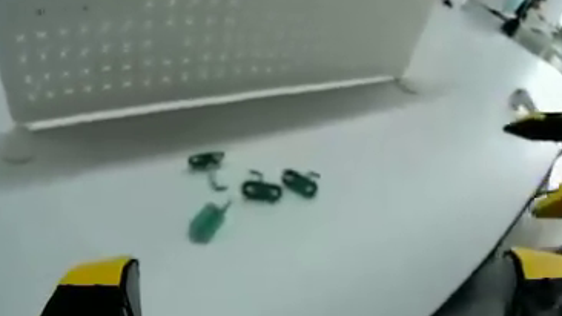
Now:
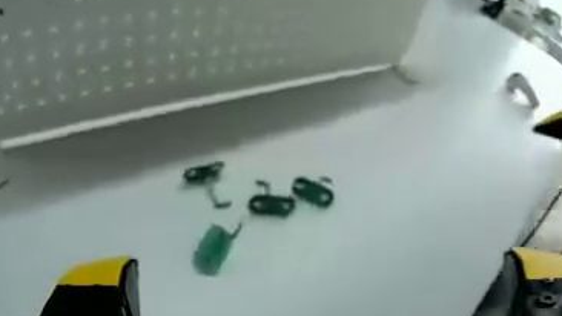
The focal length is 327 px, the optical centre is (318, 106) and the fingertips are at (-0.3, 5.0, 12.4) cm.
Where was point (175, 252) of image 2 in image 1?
[174, 227]
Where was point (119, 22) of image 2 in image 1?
[140, 27]
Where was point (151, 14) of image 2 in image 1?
[168, 22]
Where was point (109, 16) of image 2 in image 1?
[132, 21]
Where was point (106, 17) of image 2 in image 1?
[129, 22]
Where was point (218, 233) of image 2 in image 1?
[212, 210]
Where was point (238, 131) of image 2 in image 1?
[241, 128]
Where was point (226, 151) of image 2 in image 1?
[229, 144]
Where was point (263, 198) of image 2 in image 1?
[254, 184]
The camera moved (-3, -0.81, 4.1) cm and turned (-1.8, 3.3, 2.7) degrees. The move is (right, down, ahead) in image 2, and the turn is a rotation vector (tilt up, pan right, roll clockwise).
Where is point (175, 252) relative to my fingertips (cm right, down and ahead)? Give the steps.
Match in image 1: (174, 227)
Lens distortion: too large to triangulate
Depth by eye ≈ 23.3 cm
Right of the camera ≈ -11.8 cm
Down from the camera ≈ 12.0 cm
Offset = (right, down, depth) − fingertips = (-11.8, 12.0, 23.3) − (-0.3, 5.0, 12.4) = (-11.5, 7.0, 10.9) cm
Between the fingers? no
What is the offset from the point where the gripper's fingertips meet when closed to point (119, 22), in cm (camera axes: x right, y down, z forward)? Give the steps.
Match in image 1: (140, 27)
Lens distortion: too large to triangulate
Depth by eye ≈ 26.3 cm
Right of the camera ≈ -19.0 cm
Down from the camera ≈ -8.1 cm
Offset = (right, down, depth) − fingertips = (-19.0, -8.1, 26.3) − (-0.3, 5.0, 12.4) = (-18.7, -13.1, 13.9) cm
Between the fingers? no
